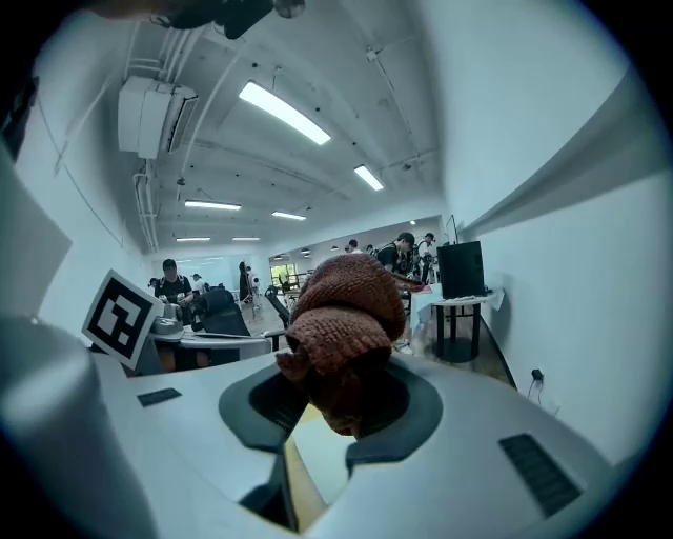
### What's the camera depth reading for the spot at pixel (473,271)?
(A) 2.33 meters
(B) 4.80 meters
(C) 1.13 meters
C

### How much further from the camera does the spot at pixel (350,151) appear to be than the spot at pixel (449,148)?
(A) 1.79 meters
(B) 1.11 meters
B

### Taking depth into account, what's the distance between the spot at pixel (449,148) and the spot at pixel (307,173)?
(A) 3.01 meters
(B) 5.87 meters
A

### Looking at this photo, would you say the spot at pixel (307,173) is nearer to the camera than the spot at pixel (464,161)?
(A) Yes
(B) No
B

